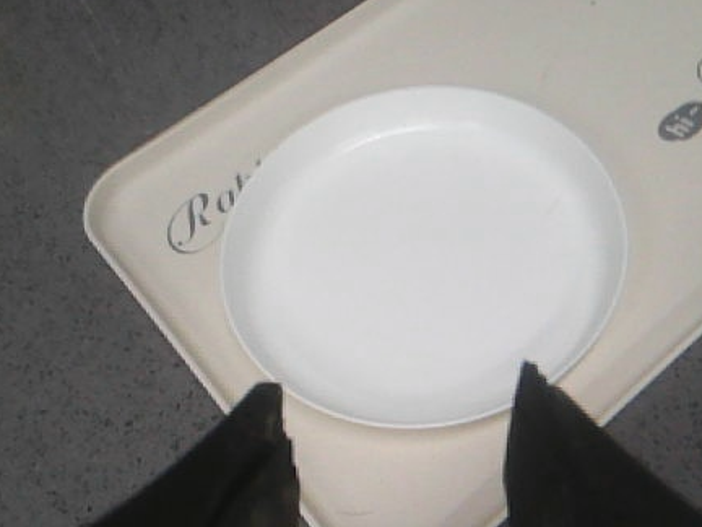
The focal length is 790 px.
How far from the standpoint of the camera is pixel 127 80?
0.484 m

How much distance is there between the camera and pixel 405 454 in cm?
32.5

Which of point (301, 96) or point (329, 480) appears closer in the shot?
point (329, 480)

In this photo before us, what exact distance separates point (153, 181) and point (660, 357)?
10.60 inches

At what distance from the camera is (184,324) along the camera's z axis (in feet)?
1.241

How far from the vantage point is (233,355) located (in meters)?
0.365

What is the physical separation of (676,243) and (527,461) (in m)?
0.275

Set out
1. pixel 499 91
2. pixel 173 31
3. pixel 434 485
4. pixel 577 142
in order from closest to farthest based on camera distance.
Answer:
pixel 434 485
pixel 577 142
pixel 499 91
pixel 173 31

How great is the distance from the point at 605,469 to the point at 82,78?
1.519ft

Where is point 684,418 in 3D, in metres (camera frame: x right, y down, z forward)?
(0.134, 0.062, 0.312)

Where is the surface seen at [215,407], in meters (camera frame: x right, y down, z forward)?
(-0.059, 0.063, 0.355)

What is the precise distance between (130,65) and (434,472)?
1.025 ft

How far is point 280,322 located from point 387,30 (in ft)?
0.657

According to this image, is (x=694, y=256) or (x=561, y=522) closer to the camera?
(x=561, y=522)

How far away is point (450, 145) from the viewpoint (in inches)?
15.94

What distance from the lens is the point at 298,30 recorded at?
48.3 cm

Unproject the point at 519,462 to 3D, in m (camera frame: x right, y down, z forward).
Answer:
(0.025, 0.029, 0.117)

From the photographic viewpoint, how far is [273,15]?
49.5 centimetres

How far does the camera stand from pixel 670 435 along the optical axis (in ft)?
1.016

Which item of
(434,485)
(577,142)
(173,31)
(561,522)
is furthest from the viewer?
(173,31)

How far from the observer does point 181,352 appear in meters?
0.357

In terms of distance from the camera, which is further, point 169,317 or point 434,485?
point 169,317

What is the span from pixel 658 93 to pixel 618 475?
1.181 feet
